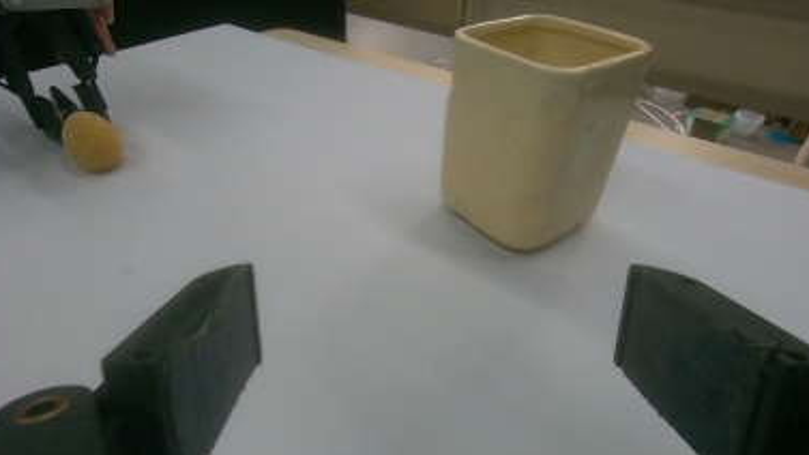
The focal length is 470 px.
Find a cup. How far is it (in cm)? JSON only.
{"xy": [548, 74], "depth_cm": 20.8}
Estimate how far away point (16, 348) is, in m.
0.219
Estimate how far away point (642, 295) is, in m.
0.090
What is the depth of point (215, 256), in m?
0.271
